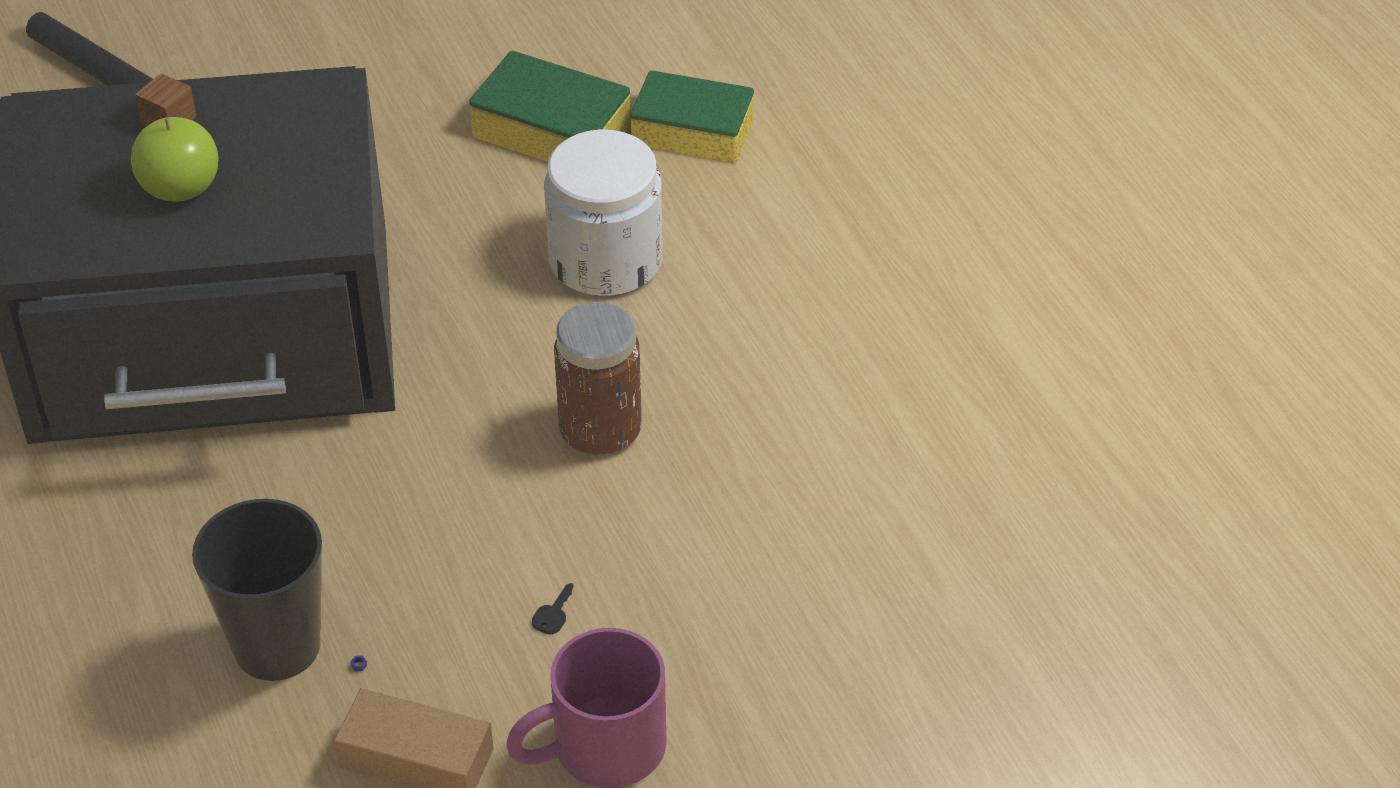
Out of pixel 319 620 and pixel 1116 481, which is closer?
pixel 319 620

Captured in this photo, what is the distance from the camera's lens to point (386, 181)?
2064 mm

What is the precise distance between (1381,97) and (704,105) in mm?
571

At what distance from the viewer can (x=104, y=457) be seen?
1.86 m

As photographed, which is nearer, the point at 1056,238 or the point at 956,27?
the point at 1056,238

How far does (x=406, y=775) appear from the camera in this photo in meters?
1.65

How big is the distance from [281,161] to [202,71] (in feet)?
1.17

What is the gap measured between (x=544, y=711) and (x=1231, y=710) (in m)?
0.46

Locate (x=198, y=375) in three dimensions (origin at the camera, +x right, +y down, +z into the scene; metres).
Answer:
(-0.360, -0.013, 1.823)

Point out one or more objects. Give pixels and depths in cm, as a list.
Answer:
- cup (260, 564): 172.7 cm

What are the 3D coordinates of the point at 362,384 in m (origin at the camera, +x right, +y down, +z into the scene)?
(-0.251, -0.007, 1.890)

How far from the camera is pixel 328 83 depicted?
1898 mm

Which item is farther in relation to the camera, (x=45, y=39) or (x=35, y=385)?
(x=45, y=39)

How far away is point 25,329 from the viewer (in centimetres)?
176.9

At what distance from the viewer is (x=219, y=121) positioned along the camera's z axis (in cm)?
186.9

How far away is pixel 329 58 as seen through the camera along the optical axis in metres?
2.17

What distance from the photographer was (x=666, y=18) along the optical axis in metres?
2.21

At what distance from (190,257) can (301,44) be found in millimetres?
461
